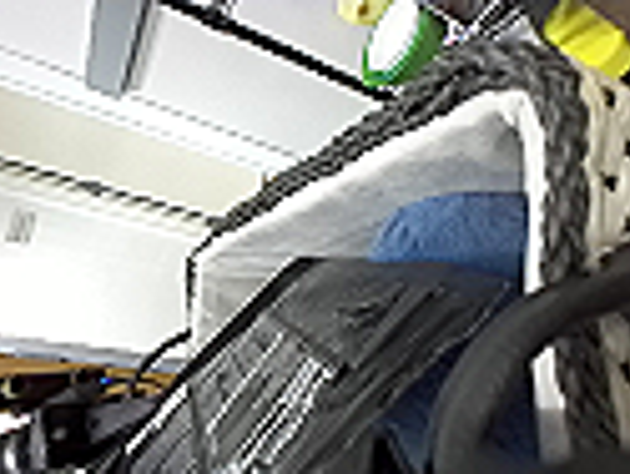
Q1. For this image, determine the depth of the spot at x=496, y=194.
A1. approx. 21.0 centimeters

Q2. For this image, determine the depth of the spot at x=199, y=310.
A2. approx. 41.6 centimeters

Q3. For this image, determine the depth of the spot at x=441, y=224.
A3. approx. 21.1 centimeters

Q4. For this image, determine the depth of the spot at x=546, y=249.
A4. approx. 10.8 centimeters

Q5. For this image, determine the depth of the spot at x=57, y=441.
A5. approx. 34.4 centimeters

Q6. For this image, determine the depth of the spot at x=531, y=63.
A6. approx. 11.5 centimeters

